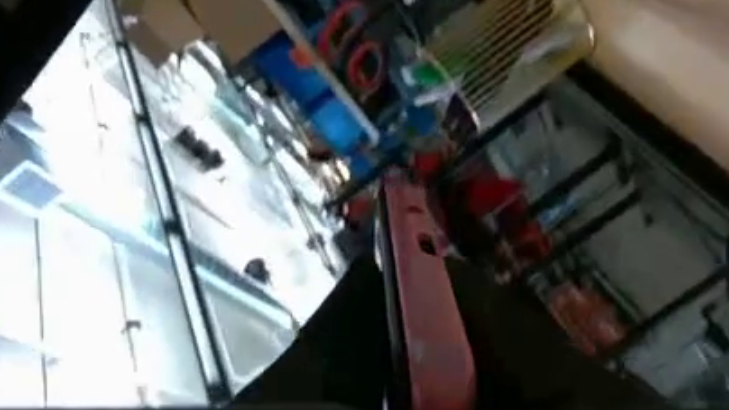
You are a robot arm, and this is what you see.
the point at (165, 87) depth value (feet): 15.3
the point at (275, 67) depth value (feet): 10.0
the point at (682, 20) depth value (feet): 1.0
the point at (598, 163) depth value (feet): 10.2
